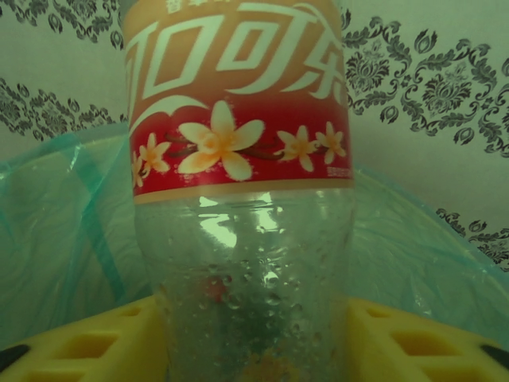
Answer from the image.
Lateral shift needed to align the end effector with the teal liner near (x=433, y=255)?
From here, 0.097 m right.

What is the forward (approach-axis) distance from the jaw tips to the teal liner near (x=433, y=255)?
I'd say 0.068 m.

